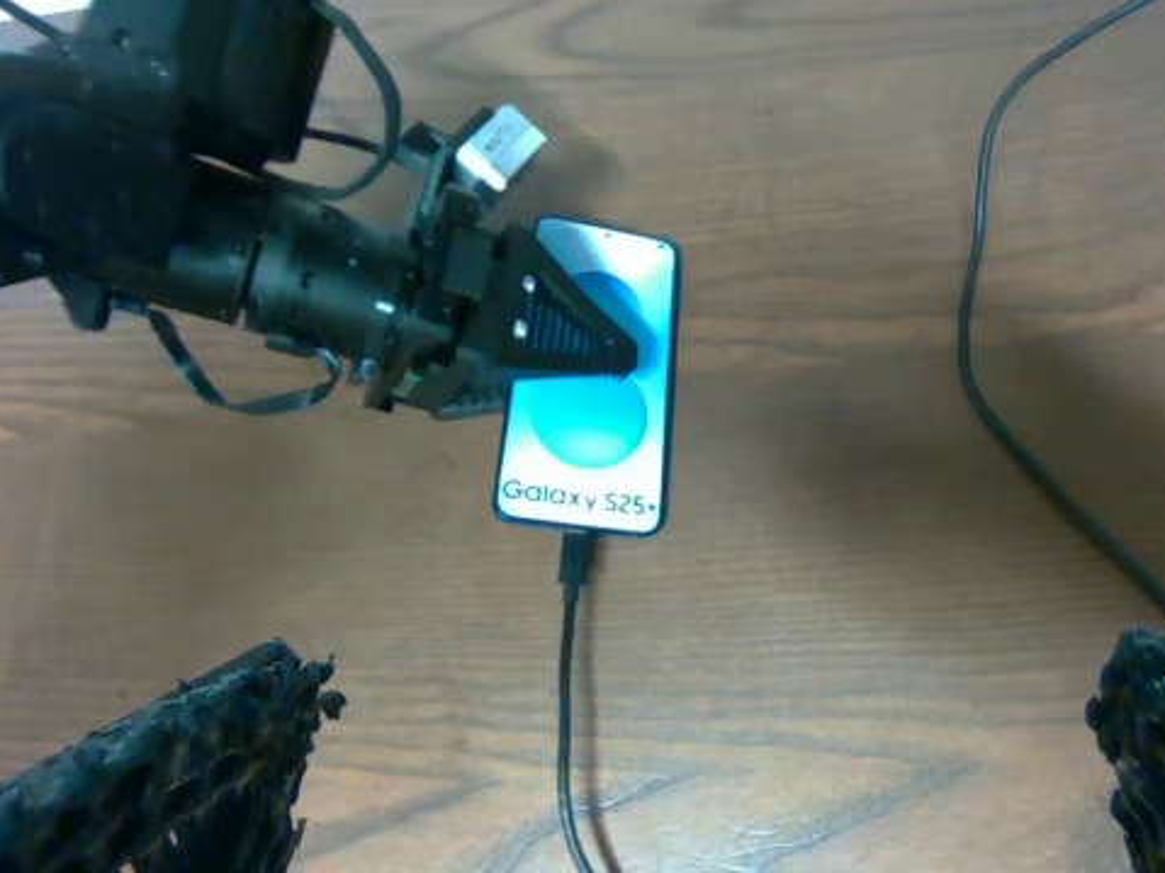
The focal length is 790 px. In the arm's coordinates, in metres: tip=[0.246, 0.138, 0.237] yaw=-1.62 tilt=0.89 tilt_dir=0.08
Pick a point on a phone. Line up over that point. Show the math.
Phone: pixel (589, 424)
Going straight down, the gripper lands at: (786, 787)
Offset right in the image ≈ -0.085 m
Offset up in the image ≈ 0.155 m
Image right, in the arm's axes = (cos(yaw), sin(yaw)) = (cos(-1.62), sin(-1.62)) = (-0.049, -0.999)
Image up, in the arm's axes = (-sin(yaw), cos(yaw)) = (0.999, -0.049)
Move = offset right × image right + offset up × image up = -0.085 × (-0.049, -0.999) + 0.155 × (0.999, -0.049) = (0.159, 0.077) m
Target = tip + move = (0.246, 0.138) + (0.159, 0.077) = (0.405, 0.215) m
Distance to move = √(0.159² + 0.077²) = 0.177 m
Lined up to begin with (within 0.02 m)? 0.177 ≥ 0.02, so no
